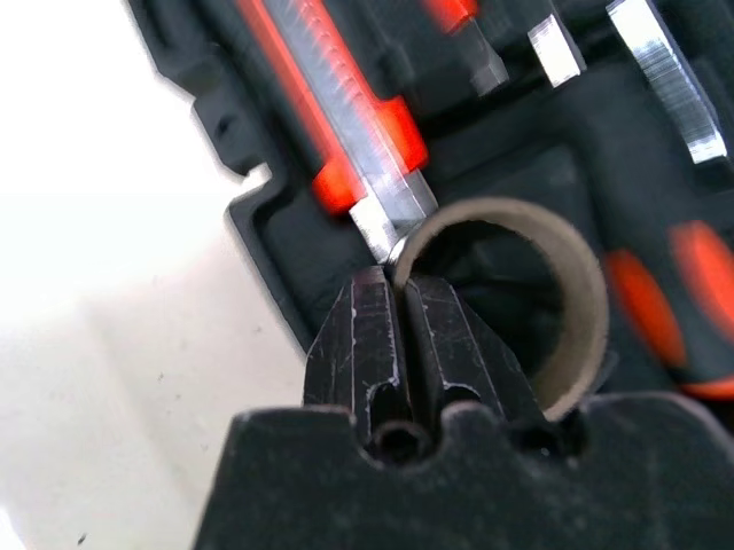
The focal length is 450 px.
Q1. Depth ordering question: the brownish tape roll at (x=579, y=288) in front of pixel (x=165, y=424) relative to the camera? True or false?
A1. true

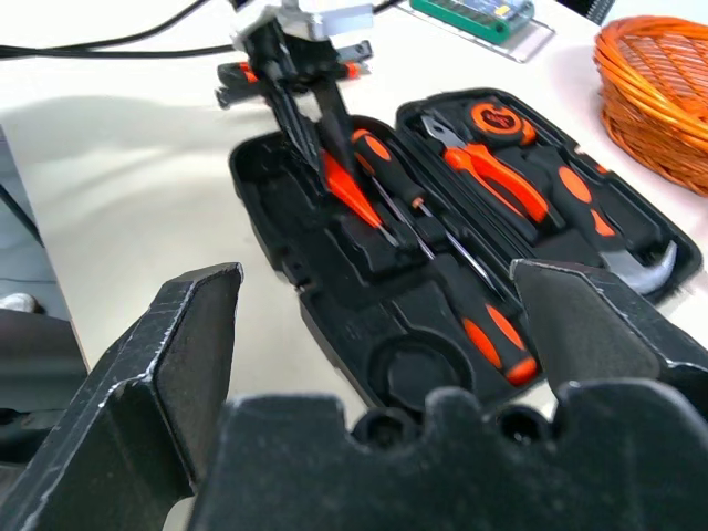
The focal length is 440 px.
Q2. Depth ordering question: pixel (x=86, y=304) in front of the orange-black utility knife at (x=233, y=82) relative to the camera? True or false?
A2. true

